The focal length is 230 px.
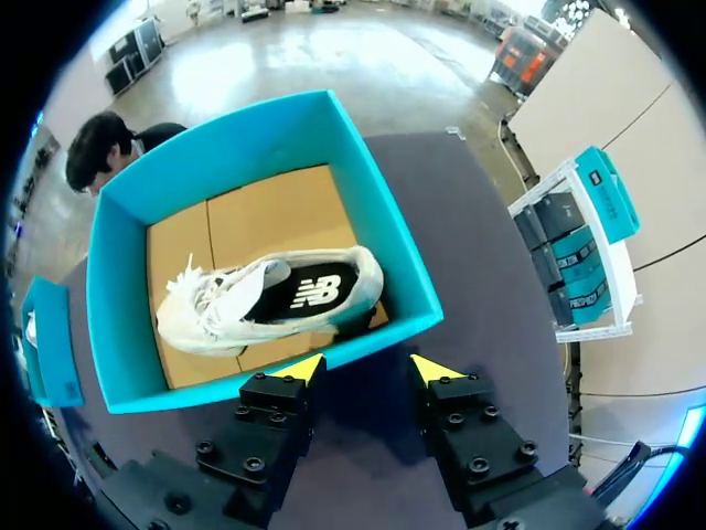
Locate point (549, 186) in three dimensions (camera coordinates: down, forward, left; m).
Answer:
(-0.403, 0.791, -0.853)

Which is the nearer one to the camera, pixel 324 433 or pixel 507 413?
pixel 324 433

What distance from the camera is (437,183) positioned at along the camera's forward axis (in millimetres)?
381

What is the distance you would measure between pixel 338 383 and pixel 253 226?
246 mm

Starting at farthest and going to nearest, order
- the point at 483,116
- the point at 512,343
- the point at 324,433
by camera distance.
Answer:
the point at 483,116 > the point at 512,343 > the point at 324,433

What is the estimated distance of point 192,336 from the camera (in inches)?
7.55

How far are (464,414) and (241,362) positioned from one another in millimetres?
285

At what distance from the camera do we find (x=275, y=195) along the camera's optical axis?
31.8 cm

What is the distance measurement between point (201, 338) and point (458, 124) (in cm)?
223.5

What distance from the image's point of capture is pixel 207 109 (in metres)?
1.307

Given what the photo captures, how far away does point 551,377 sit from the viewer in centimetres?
32.4

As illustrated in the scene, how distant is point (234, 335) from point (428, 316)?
163 mm

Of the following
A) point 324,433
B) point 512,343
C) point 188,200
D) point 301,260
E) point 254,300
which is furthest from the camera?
point 512,343

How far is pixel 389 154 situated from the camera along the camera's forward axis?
382 mm

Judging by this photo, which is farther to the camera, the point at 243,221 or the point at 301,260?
the point at 243,221

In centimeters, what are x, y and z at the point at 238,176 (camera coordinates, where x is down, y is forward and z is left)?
(-14.5, 29.1, 19.7)

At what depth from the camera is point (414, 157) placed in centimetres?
38.9

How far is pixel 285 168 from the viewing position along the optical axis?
0.320 metres

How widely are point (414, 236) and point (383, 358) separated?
182mm

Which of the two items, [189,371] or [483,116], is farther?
[483,116]

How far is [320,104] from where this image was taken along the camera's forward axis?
0.777 feet

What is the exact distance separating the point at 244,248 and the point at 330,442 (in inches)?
11.49

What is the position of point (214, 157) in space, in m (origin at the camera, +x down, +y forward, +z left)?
(-0.155, 0.236, 0.209)
